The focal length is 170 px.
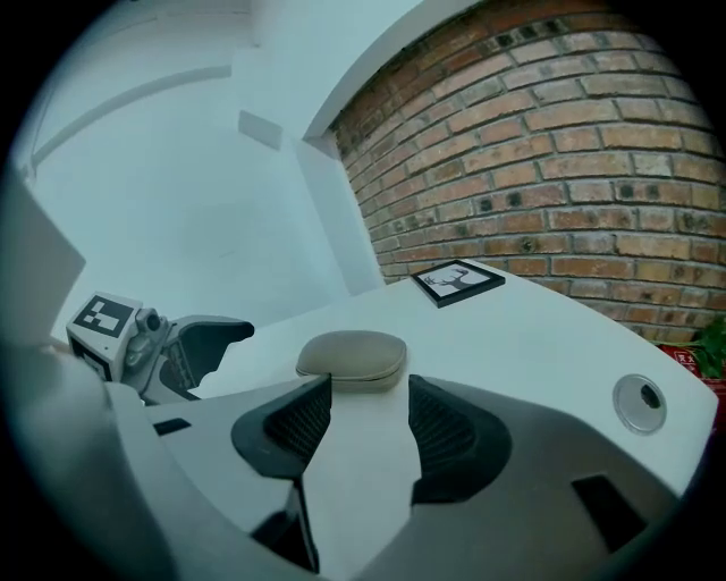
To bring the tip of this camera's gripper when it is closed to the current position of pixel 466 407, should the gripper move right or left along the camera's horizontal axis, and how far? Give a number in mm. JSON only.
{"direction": "right", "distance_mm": 48}

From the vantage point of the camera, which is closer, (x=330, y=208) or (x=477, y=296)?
(x=477, y=296)

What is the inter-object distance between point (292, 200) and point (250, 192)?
0.609 feet

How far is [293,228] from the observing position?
2.309 feet

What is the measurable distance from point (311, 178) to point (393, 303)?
617 mm

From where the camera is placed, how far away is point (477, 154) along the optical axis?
1.068 ft

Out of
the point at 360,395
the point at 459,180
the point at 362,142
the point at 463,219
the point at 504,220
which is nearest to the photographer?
the point at 360,395

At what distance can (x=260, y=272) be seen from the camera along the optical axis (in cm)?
64.3

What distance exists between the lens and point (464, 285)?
326 mm

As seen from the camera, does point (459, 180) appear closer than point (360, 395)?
No

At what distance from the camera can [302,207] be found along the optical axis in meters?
0.685

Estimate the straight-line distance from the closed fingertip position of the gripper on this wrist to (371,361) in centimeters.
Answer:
7.5

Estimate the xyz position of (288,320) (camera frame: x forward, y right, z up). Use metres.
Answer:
(0.544, -0.253, -0.101)

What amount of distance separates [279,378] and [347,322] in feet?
0.598

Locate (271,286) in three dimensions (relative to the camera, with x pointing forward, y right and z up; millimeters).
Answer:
(672, -390, 17)

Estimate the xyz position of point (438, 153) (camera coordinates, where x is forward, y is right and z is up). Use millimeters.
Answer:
(395, 216, 397)

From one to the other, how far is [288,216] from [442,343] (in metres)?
0.759

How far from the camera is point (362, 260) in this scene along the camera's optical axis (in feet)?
2.592

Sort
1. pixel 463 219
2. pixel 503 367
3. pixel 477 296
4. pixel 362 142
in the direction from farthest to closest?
pixel 362 142
pixel 463 219
pixel 477 296
pixel 503 367

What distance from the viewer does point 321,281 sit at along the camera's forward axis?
79.6cm

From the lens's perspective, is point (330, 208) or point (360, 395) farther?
point (330, 208)

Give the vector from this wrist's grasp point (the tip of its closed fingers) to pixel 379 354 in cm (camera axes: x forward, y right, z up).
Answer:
(7.5, 2.4, -1.8)

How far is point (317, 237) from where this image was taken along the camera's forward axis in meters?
0.721

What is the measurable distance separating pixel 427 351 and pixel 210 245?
2.585ft

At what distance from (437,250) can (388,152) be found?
0.387 meters

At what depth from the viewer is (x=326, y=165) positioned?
2.117ft

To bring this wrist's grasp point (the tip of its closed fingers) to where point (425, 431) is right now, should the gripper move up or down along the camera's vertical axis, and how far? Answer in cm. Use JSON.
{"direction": "down", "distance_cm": 2.4}
